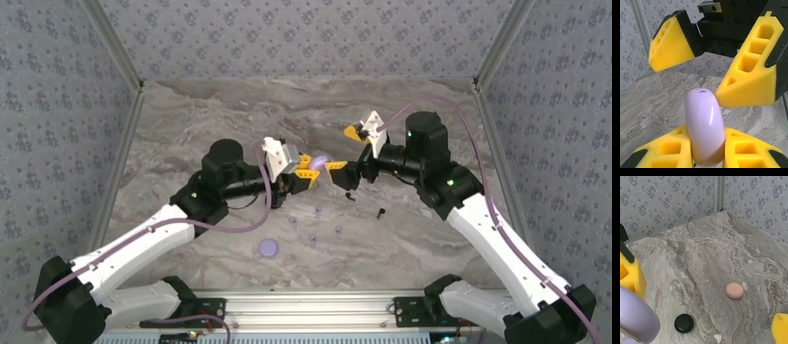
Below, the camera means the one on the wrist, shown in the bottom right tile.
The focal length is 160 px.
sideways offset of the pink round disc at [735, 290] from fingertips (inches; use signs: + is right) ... 5
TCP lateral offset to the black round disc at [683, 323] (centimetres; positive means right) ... -2
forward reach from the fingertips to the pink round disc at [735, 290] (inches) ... 12
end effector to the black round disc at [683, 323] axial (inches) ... 9
